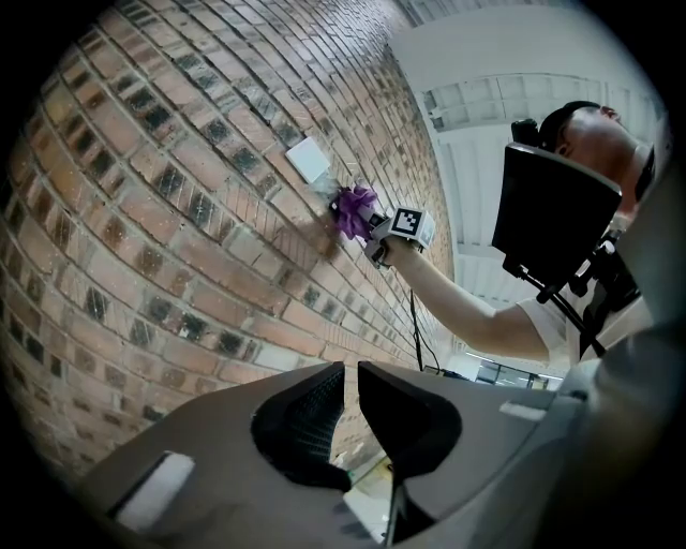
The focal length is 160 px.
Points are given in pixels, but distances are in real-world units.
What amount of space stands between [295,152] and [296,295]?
12.95 inches

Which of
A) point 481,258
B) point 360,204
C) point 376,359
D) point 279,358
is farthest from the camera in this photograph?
point 481,258

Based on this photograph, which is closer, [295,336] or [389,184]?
[295,336]

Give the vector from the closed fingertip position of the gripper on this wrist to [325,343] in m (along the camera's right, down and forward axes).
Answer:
(-0.067, 0.156, 0.356)

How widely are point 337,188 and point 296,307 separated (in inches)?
13.00

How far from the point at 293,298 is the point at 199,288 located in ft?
0.646

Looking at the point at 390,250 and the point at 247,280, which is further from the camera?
the point at 390,250

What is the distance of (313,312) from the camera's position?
0.418m

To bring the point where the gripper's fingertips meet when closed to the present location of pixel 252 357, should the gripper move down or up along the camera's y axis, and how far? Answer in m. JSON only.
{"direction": "down", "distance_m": 0.134}

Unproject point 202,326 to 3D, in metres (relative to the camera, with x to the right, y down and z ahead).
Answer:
(-0.267, 0.097, 0.237)

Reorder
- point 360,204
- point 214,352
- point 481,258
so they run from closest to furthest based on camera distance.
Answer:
point 214,352 < point 360,204 < point 481,258

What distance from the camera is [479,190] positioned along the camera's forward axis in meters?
1.260

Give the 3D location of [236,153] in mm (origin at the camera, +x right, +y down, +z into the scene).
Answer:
(-204, -228, 229)

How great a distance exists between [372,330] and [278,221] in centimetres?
53.8

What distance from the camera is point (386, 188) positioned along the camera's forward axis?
0.566 metres

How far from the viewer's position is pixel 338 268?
45.8 cm

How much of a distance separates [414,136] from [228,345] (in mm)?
1175

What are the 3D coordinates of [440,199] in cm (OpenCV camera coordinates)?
(73.1, -57.5, 107.6)

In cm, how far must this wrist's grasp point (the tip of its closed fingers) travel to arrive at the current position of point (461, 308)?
27.9

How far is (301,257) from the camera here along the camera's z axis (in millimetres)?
370

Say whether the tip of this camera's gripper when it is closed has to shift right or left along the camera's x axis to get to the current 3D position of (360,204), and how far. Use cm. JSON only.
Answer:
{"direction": "right", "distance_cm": 3.4}

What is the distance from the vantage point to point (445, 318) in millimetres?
300

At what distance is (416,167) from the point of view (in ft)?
2.413

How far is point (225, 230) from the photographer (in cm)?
24.9

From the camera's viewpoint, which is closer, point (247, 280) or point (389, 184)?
point (247, 280)

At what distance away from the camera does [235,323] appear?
0.926ft

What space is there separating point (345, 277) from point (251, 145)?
404 mm
